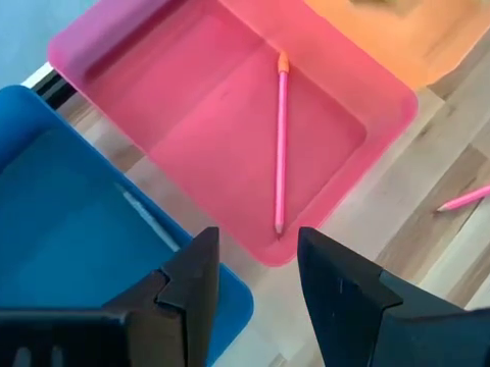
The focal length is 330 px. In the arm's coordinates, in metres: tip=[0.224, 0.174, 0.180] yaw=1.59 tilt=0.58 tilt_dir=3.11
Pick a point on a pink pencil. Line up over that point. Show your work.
Pink pencil: pixel (280, 143)
Where the gripper would land: (240, 257)
Offset right in the picture ≈ 0.039 m
Offset up in the picture ≈ 0.107 m
Picture right, in the arm's axes = (cos(yaw), sin(yaw)) = (cos(1.59), sin(1.59)) = (-0.019, 1.000)
Picture up, in the arm's axes = (-sin(yaw), cos(yaw)) = (-1.000, -0.019)
Move = offset right × picture right + offset up × picture up = 0.039 × (-0.019, 1.000) + 0.107 × (-1.000, -0.019) = (-0.108, 0.037) m
Target = tip + move = (0.224, 0.174) + (-0.108, 0.037) = (0.116, 0.211) m
Length of the move = √((-0.108)² + 0.037²) = 0.114 m
Lined up already (within 0.02 m)? 0.114 ≥ 0.02, so no
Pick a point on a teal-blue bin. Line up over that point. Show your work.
Teal-blue bin: pixel (27, 220)
Where the gripper would land: (240, 257)
Offset right in the picture ≈ -0.193 m
Offset up in the picture ≈ 0.033 m
Picture right, in the arm's axes = (cos(yaw), sin(yaw)) = (cos(1.59), sin(1.59)) = (-0.019, 1.000)
Picture up, in the arm's axes = (-sin(yaw), cos(yaw)) = (-1.000, -0.019)
Move = offset right × picture right + offset up × picture up = -0.193 × (-0.019, 1.000) + 0.033 × (-1.000, -0.019) = (-0.029, -0.194) m
Target = tip + move = (0.224, 0.174) + (-0.029, -0.194) = (0.195, -0.020) m
Length of the move = √((-0.029)² + (-0.194)²) = 0.196 m
Lined up already (within 0.02 m)? 0.196 ≥ 0.02, so no
